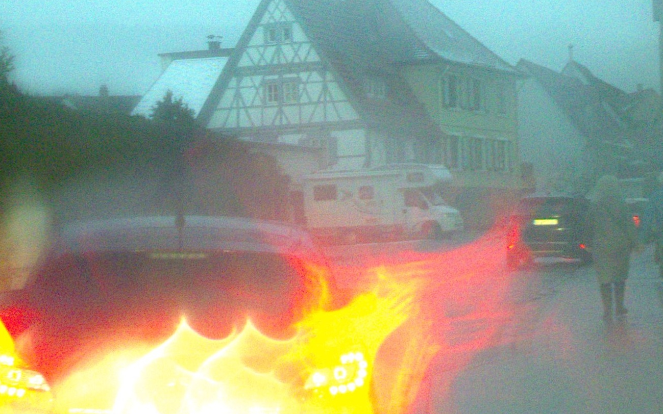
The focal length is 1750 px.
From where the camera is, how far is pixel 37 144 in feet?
94.4

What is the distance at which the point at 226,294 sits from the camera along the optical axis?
6.37m

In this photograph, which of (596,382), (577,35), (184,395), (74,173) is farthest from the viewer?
(74,173)

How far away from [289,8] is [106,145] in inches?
1683

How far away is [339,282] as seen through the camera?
6.36 meters

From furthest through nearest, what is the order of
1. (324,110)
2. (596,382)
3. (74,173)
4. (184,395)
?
(324,110), (74,173), (596,382), (184,395)

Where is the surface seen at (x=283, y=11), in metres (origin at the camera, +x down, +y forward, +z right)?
(-8.23, 74.30, -2.05)

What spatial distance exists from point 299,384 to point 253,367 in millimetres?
176

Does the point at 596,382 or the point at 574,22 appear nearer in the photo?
the point at 574,22

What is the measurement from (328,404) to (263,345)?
33cm

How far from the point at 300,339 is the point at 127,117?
93.4 ft

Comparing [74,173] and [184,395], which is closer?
[184,395]

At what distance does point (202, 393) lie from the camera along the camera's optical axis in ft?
20.5

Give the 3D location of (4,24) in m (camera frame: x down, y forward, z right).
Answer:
(-2.87, 27.57, -5.18)

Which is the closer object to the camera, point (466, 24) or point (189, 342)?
point (189, 342)

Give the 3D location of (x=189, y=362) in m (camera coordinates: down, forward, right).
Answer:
(0.55, 6.23, -0.51)

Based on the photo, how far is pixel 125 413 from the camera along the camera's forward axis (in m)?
6.22

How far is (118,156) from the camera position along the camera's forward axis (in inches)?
1289

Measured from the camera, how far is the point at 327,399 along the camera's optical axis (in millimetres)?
6362

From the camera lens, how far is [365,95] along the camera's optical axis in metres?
72.6

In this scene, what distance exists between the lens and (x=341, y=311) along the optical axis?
6.46m

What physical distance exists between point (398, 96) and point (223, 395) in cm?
7012

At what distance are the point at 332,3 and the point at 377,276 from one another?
233ft
